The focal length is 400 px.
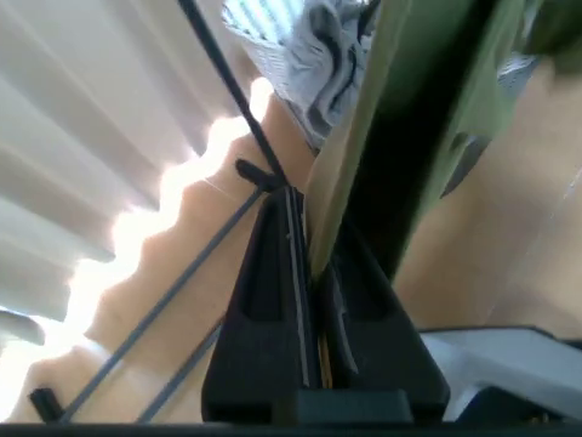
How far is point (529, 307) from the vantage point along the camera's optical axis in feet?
2.515

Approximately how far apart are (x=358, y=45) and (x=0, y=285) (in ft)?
2.823

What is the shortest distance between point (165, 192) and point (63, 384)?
539 millimetres

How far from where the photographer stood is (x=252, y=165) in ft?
3.505

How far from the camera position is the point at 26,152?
740 millimetres

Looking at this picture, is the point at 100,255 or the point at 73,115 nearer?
the point at 73,115

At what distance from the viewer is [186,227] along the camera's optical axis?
1053 mm

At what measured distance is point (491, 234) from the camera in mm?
844

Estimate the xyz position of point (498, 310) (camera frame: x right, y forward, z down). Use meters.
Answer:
(0.397, 0.776, 0.175)

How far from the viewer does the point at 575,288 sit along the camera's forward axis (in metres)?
0.765

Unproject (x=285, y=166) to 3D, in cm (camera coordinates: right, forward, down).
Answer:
(-1.6, 105.1, -13.8)

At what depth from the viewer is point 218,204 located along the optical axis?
1057 millimetres

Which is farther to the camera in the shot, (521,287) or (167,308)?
(167,308)

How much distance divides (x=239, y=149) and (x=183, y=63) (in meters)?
0.280

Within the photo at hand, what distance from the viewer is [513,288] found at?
0.788m

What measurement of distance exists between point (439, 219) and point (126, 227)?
772mm

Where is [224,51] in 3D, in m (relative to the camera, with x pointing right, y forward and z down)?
(-0.170, 1.001, -0.428)

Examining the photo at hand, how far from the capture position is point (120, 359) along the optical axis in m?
0.922

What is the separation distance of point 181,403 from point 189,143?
0.639m

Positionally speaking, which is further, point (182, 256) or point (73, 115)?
point (182, 256)

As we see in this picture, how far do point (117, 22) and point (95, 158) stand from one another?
28.1 centimetres
